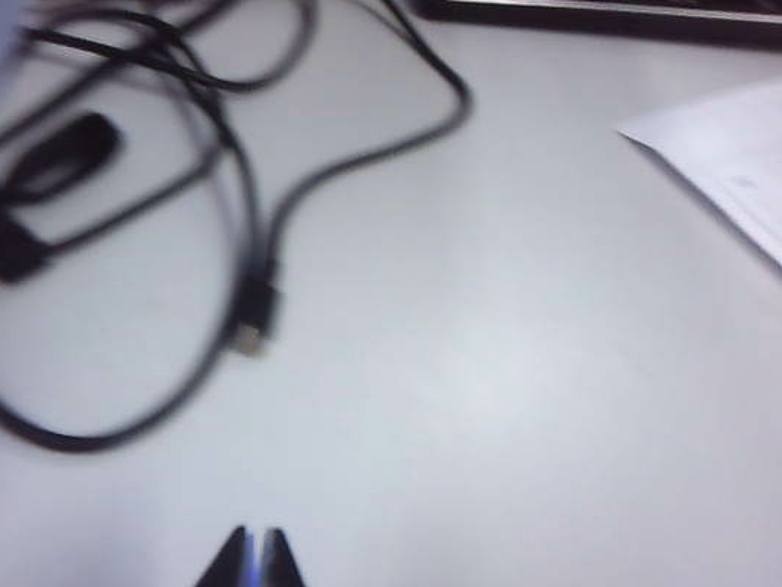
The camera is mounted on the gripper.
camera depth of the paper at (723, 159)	28.9 cm.
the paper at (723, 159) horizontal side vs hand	Right.
